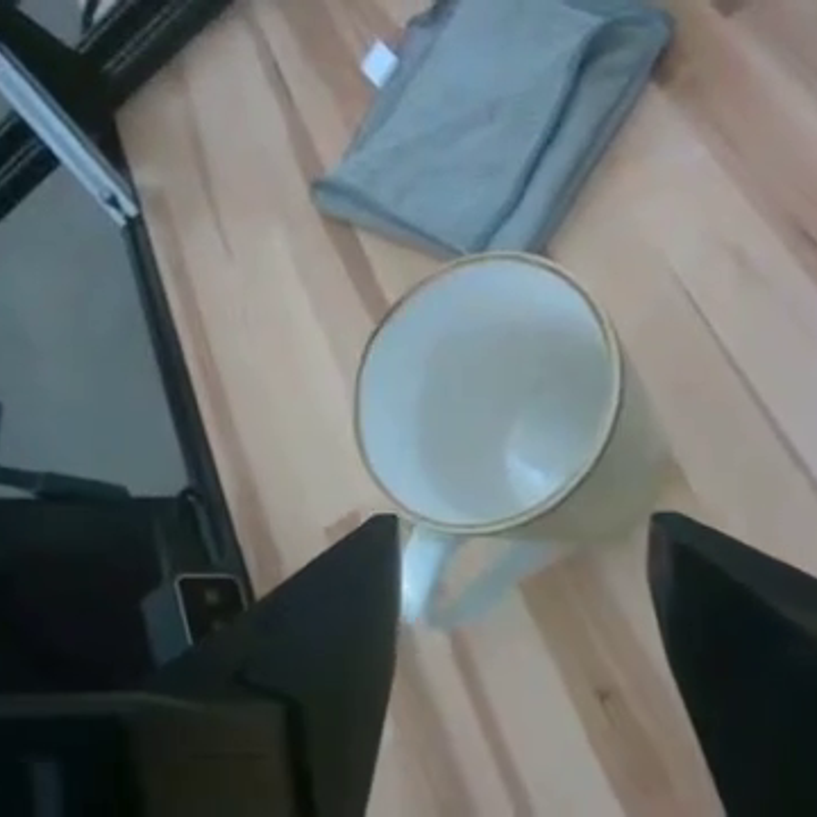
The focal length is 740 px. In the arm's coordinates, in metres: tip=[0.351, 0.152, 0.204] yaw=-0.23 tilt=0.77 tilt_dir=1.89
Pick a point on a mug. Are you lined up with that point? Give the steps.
Mug: pixel (509, 443)
Where the gripper would land if lowered vertically: (727, 592)
Offset right in the image ~ -0.089 m
Offset up in the image ~ 0.070 m
Image right, in the arm's axes = (cos(yaw), sin(yaw)) = (cos(-0.23), sin(-0.23)) = (0.974, -0.228)
Image up, in the arm's axes = (-sin(yaw), cos(yaw)) = (0.228, 0.974)
Move = offset right * image right + offset up * image up = -0.089 * (0.974, -0.228) + 0.070 * (0.228, 0.974) = (-0.071, 0.088) m
Goal = tip + move = (0.351, 0.152) + (-0.071, 0.088) = (0.280, 0.240) m
Length of the move = sqrt((-0.071)**2 + 0.088**2) = 0.113 m
Lined up (within 0.02 m)? 0.113 >= 0.02, so no
